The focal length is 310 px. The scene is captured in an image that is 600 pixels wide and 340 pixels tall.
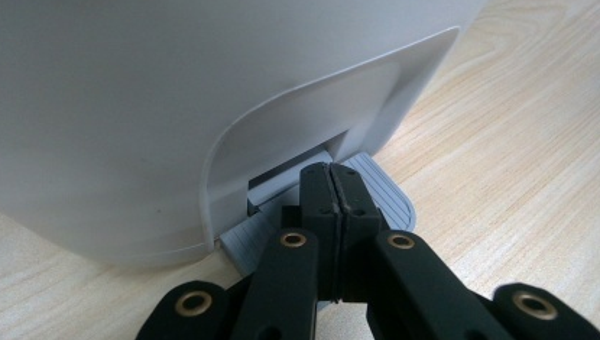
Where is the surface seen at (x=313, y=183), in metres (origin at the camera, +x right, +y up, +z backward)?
(0.004, -0.004, -0.090)

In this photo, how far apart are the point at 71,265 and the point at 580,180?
228mm

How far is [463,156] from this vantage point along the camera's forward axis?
0.513ft

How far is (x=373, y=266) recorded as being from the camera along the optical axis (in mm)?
70

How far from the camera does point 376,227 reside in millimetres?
74

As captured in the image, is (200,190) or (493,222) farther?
(493,222)

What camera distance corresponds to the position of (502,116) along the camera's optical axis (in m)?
0.18

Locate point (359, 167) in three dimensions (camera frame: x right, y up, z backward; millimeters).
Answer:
(22, 1, -117)

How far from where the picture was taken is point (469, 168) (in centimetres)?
15.2

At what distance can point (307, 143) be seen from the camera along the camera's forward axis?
84 millimetres

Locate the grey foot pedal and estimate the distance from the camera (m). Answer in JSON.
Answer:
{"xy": [386, 194], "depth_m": 0.106}

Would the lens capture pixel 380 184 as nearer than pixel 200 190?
No

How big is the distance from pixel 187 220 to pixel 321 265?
0.03 m

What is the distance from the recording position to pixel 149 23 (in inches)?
1.33

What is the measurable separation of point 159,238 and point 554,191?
176mm

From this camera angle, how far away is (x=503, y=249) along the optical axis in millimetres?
130

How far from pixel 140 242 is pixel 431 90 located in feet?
0.56

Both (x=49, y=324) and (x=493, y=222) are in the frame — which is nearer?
(x=49, y=324)
